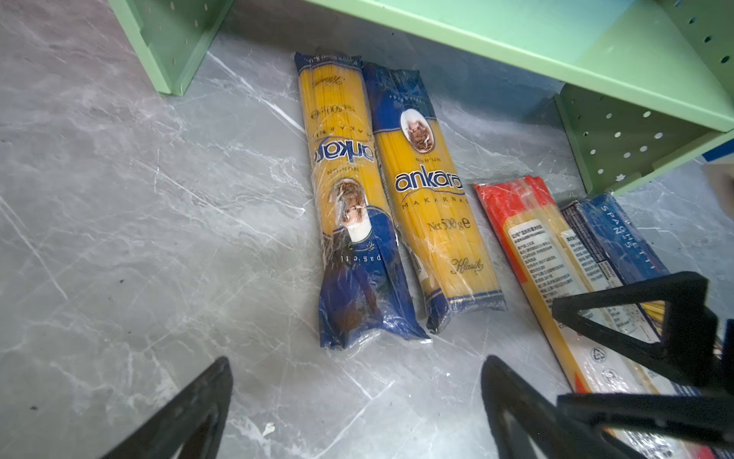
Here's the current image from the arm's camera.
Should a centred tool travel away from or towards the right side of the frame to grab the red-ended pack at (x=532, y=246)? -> Towards.
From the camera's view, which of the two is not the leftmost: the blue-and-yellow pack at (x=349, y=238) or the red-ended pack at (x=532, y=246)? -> The red-ended pack.
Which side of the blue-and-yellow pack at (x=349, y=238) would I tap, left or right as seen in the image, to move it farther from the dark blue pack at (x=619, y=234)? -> Right.
